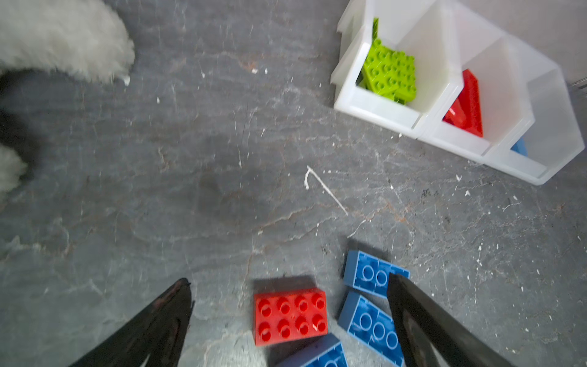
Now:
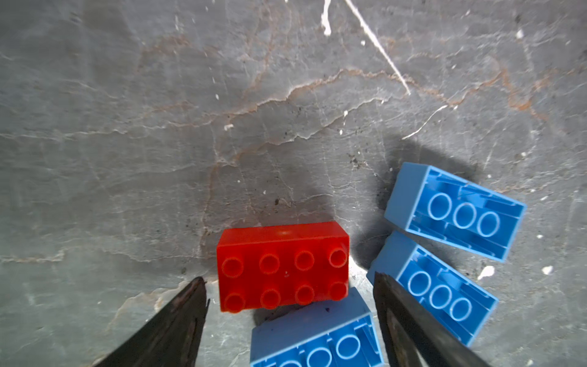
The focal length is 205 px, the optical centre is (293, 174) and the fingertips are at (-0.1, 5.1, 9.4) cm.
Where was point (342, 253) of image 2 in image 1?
[322, 301]
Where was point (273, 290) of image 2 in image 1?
[287, 326]
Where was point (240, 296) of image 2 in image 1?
[269, 331]
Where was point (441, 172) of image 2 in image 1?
[365, 254]
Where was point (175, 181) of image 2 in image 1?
[229, 263]
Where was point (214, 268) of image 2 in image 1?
[245, 322]
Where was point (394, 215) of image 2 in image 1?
[347, 280]
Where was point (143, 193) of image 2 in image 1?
[211, 271]
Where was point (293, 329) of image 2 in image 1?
[296, 361]
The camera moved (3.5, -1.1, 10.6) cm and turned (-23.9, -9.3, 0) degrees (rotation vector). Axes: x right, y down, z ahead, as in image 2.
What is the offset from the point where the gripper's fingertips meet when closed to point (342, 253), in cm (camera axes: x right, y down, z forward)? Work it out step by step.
Same point in image 1: (322, 301)
Lens distortion: small, but non-square pixels can throw off triangulation
Depth ≈ 9.9 cm
Right of the camera ≈ 2.4 cm
Down from the camera ≈ 3.5 cm
From the fingertips = (right, down, depth) - fingertips = (2.4, 3.5, 9.9) - (-0.1, 5.1, 9.4) = (2.5, -1.6, 0.5) cm
Between the fingers? maybe
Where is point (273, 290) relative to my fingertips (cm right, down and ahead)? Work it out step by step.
Same point in image 1: (287, 326)
Lens distortion: small, but non-square pixels can throw off triangulation
Depth ≈ 9.4 cm
Right of the camera ≈ -0.9 cm
Down from the camera ≈ 5.0 cm
From the fingertips = (right, down, depth) - fingertips = (-0.9, 5.0, 9.4) - (-0.1, 5.1, 9.4) = (-0.8, -0.1, 0.0) cm
Between the fingers? yes
